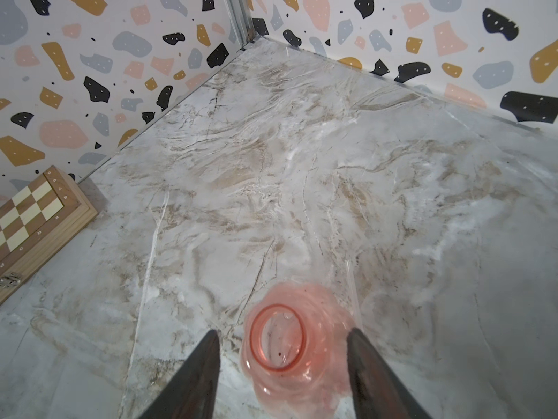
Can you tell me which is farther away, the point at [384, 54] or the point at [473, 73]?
the point at [384, 54]
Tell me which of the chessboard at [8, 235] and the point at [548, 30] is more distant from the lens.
the chessboard at [8, 235]
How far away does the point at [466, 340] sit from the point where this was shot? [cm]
19.3 centimetres
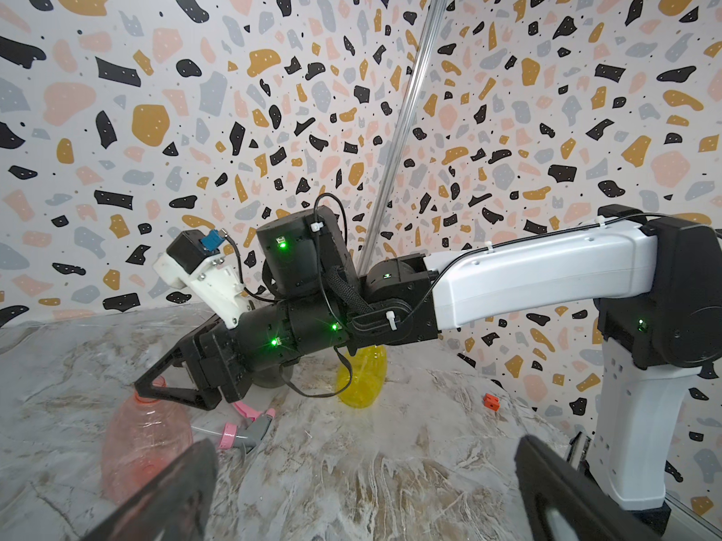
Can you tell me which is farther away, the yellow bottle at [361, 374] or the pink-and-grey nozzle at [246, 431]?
the yellow bottle
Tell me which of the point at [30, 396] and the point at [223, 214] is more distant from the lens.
the point at [223, 214]
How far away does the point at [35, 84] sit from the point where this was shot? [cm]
41.5 centimetres
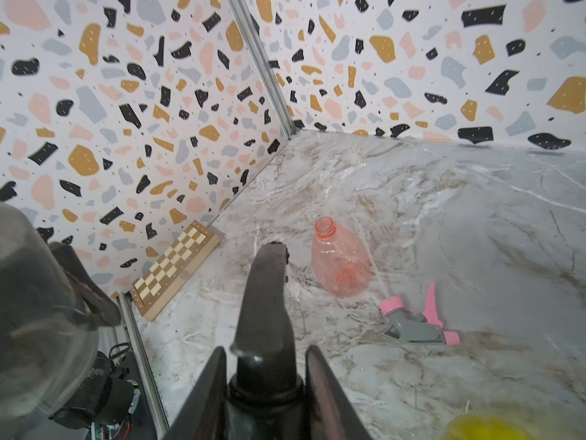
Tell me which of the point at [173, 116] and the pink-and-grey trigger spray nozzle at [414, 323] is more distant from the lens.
the point at [173, 116]
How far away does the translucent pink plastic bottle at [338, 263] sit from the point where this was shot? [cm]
37.4 centimetres
